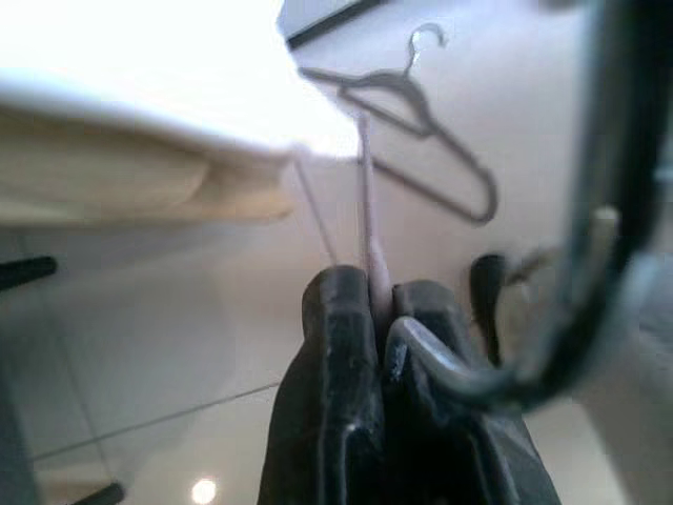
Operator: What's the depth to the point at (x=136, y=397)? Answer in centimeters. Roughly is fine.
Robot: Around 81 cm.
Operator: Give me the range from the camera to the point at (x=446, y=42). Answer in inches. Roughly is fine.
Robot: Around 22 in.
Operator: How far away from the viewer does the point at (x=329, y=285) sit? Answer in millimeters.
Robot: Around 88 mm.
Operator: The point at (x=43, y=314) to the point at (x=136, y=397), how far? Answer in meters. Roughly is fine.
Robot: Around 0.26 m.
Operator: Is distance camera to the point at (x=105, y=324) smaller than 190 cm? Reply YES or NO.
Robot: YES.
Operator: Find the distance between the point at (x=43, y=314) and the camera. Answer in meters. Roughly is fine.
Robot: Around 0.85 m.
